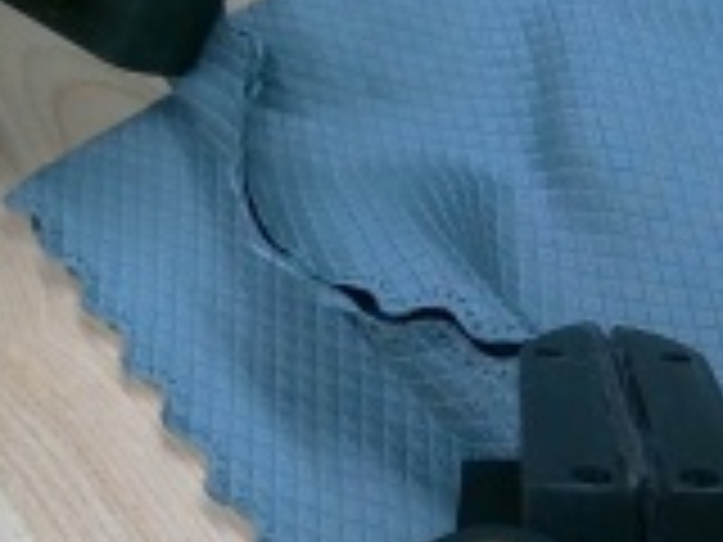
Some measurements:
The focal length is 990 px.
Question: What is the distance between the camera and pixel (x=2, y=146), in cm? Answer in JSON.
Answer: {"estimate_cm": 19.0}

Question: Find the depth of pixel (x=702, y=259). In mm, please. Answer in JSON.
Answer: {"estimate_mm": 129}

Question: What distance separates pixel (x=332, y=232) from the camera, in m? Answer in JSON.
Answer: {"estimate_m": 0.149}

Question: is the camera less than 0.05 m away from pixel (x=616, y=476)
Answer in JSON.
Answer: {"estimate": false}

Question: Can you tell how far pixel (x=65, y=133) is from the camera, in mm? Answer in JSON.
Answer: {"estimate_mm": 189}

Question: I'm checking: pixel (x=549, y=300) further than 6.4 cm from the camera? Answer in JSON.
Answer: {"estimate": true}

